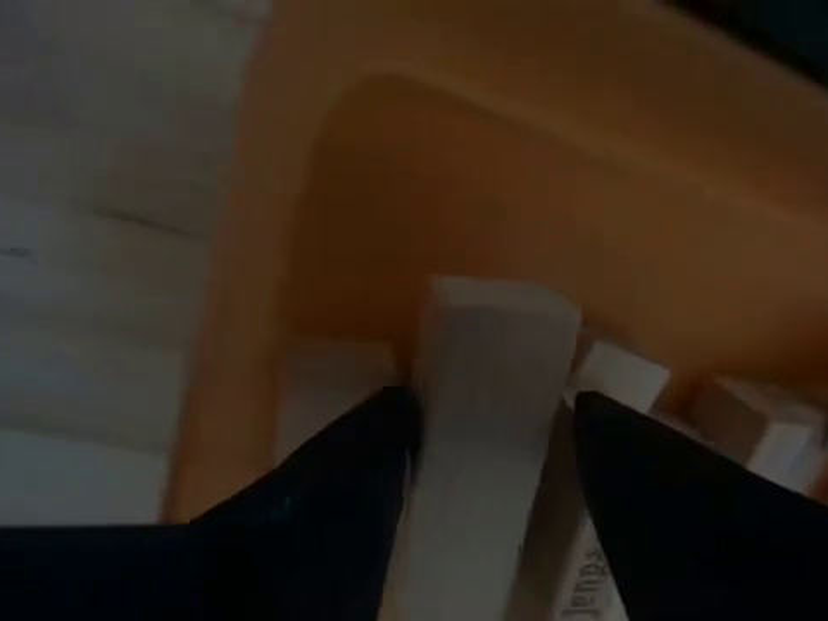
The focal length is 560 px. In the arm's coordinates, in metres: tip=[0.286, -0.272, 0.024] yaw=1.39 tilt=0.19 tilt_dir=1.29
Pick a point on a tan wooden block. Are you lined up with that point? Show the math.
Tan wooden block: at (483, 388)
Spot straight below the gripper: (498, 408)
Error right in the picture ≈ -0.005 m
Error up in the picture ≈ 0.008 m
Picture right, in the arm's axes = (cos(yaw), sin(yaw)) = (cos(1.39), sin(1.39)) = (0.180, 0.984)
Picture up, in the arm's axes = (-sin(yaw), cos(yaw)) = (-0.984, 0.180)
Move = error right × picture right + error up × picture up = -0.005 × (0.180, 0.984) + 0.008 × (-0.984, 0.180) = (-0.009, -0.003) m
Target = tip + move = (0.286, -0.272) + (-0.009, -0.003) = (0.277, -0.275) m
Distance to move = √((-0.009)² + (-0.003)²) = 0.009 m
Lined up (within 0.02 m)? 0.009 < 0.02, so yes
